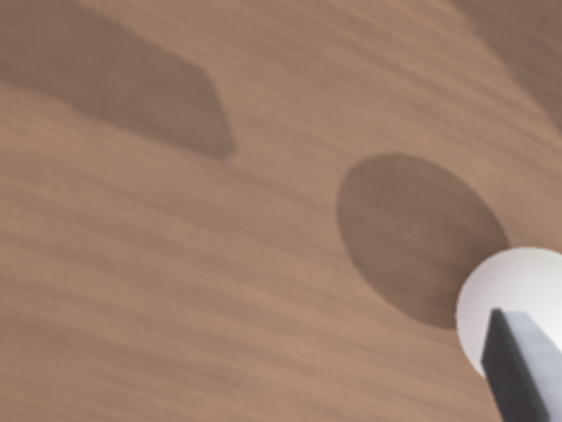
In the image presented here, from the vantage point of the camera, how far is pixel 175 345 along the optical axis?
0.127 meters

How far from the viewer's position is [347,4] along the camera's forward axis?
12.2 cm

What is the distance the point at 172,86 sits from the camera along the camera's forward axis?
116 mm

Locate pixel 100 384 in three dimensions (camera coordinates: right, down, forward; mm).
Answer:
(-31, 29, 124)

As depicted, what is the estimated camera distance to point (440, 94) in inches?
5.16

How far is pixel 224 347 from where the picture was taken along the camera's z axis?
129 millimetres

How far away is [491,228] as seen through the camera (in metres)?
0.141

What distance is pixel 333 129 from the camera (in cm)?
12.6

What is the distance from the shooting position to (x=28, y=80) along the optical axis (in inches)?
4.30

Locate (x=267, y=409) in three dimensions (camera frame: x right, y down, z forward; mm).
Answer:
(-3, 36, 135)
